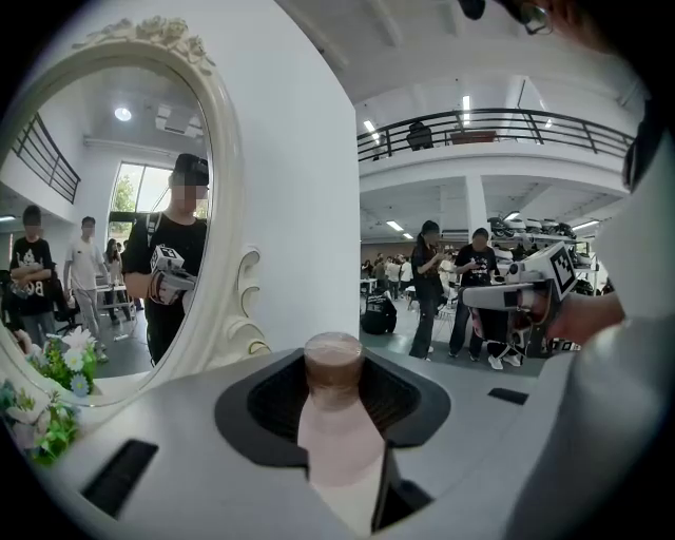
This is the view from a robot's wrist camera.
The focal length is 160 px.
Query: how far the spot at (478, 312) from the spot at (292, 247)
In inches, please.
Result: 15.1 in
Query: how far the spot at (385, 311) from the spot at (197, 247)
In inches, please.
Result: 100.8 in
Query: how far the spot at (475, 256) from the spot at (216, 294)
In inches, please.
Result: 82.7 in
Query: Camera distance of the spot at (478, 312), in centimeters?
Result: 17.8 cm
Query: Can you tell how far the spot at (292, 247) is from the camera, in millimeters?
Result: 375 mm
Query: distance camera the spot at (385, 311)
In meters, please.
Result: 2.446 m
